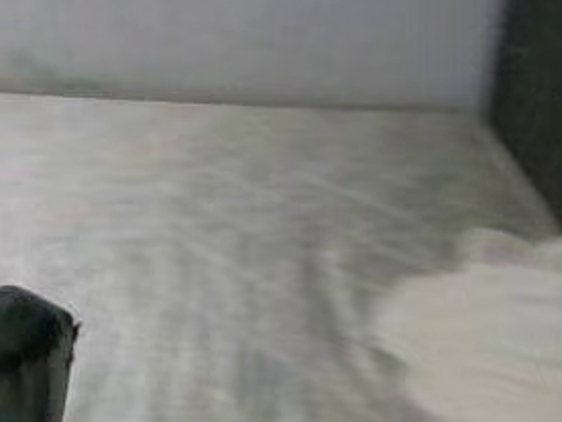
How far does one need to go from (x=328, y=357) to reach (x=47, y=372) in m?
0.749

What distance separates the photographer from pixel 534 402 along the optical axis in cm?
53.9

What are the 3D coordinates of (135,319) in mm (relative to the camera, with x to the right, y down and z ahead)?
(-153, 114, 861)

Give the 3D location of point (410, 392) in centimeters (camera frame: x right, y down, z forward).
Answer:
(10.1, 14.3, 63.9)

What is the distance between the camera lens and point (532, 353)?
581mm

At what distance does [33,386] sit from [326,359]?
75.0 centimetres

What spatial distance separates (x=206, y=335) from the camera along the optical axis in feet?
2.764

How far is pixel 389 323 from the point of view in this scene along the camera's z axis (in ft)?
2.436

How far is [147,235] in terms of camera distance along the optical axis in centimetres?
103.1

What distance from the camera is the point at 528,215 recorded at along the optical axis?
113.1cm

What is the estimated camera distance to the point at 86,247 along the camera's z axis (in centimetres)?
99.5

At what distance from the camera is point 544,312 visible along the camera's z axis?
0.618m

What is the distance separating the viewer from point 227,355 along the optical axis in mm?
812

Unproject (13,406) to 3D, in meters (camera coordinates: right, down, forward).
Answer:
(-0.026, 0.019, 0.077)

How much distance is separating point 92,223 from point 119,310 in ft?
0.686

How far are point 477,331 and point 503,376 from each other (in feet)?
0.215
